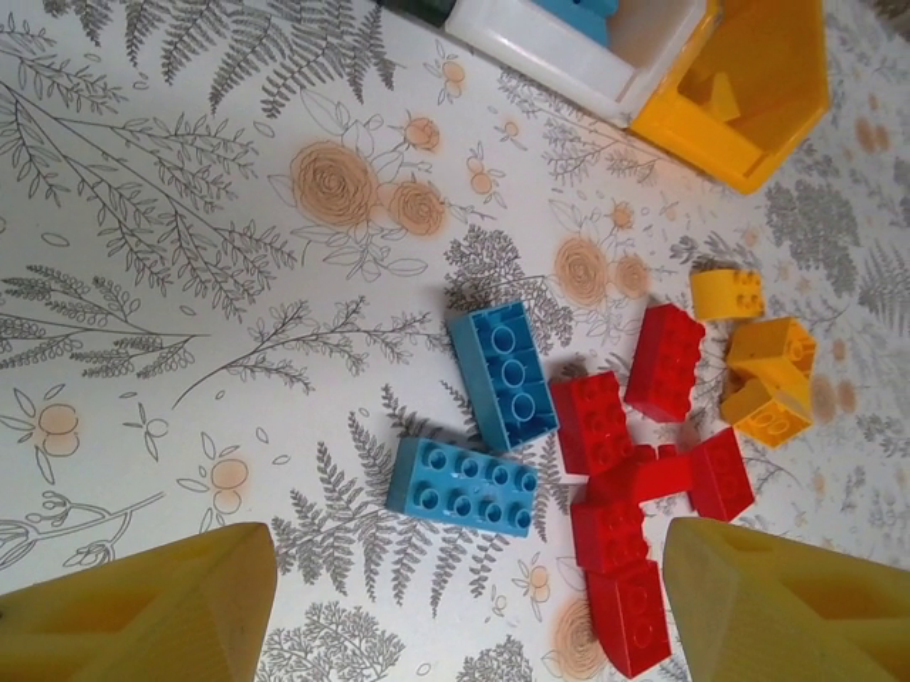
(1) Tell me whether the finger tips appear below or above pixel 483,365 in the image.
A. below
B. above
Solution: A.
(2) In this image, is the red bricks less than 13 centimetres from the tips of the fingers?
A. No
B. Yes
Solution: A.
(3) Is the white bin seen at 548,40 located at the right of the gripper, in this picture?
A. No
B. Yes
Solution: B.
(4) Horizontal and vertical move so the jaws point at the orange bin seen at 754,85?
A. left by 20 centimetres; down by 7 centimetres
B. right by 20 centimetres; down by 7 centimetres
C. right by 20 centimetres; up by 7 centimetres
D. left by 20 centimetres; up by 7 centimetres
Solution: C.
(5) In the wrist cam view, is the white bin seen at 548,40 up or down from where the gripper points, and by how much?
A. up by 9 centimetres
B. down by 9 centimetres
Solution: A.
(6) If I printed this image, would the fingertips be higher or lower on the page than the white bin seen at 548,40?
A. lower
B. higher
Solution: A.
